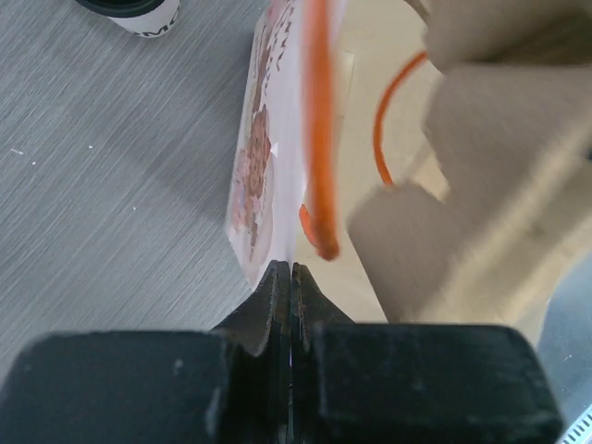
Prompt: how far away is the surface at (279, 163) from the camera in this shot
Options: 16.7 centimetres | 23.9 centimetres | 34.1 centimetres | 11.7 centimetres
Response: 16.7 centimetres

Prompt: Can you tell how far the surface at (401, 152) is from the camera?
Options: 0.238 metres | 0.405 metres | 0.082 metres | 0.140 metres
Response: 0.405 metres

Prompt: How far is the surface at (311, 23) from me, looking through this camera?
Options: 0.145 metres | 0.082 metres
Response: 0.145 metres

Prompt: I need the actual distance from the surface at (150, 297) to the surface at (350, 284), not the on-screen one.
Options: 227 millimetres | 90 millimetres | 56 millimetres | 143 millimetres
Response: 227 millimetres

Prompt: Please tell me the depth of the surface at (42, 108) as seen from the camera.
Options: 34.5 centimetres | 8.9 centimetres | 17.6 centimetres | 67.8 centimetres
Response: 34.5 centimetres

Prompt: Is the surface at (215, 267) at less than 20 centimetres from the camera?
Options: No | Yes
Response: No

